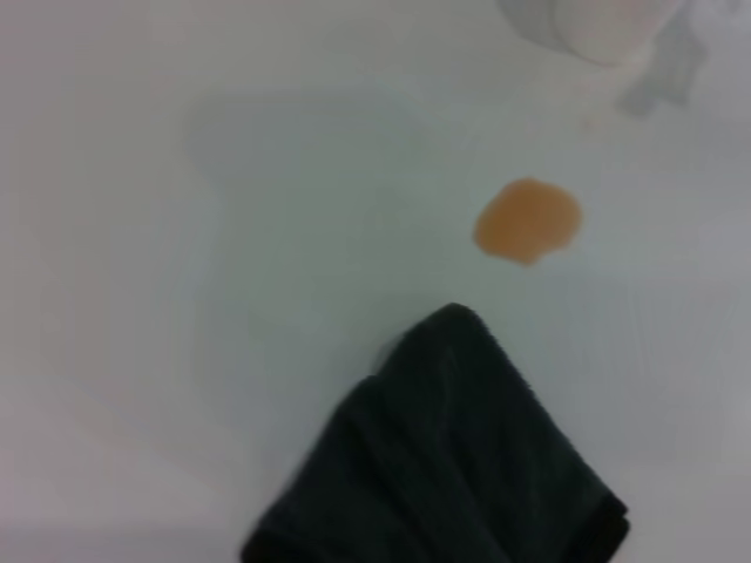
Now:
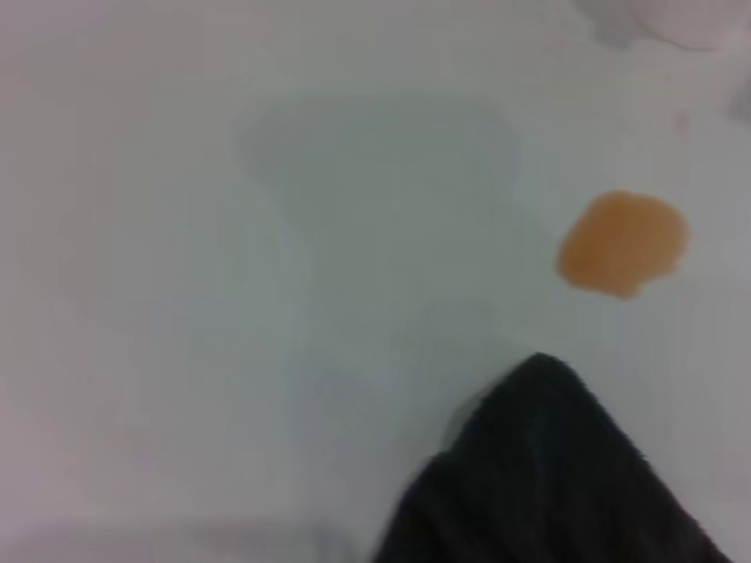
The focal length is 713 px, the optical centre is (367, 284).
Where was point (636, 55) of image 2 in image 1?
[551, 66]
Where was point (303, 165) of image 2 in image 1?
[262, 139]
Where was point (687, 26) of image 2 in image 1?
[593, 43]
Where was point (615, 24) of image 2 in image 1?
[535, 38]
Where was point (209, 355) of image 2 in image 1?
[176, 294]
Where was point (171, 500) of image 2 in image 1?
[141, 410]
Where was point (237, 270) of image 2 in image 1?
[202, 224]
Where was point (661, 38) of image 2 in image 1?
[572, 52]
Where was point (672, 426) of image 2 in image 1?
[559, 368]
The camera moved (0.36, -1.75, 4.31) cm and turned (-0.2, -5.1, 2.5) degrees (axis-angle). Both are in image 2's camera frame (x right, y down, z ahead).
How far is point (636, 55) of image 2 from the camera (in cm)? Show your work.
Match in image 1: (551, 66)
Lens distortion: small
With the camera's turn undone = (551, 66) rotated by (0.2, 5.1, -2.5) degrees = (611, 48)
Parallax in x = 611 - 636 = -25 px
Pixels from centre = 611 - 367 = 244 px
Depth = (focal length × move right - pixels from centre × move ahead) / parallax = (713 × 0.36 - 244 × 4.31) / (-25) = (256.68 - 1051.64) / (-25) = -794.96 / (-25) = 31.8 cm
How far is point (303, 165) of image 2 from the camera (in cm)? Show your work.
Match in image 1: (262, 139)
Lens distortion: small
With the camera's turn undone = (262, 139) rotated by (0.2, 5.1, -2.5) degrees = (320, 141)
Parallax in y = 141 - 165 = -24 px
Pixels from centre = 141 - 284 = -143 px
Depth = (focal length × move down - pixels from centre × move ahead) / parallax = (713 × (-1.75) - (-143) × 4.31) / (-24) = (-1247.75 - (-616.33)) / (-24) = -631.42 / (-24) = 26.3 cm
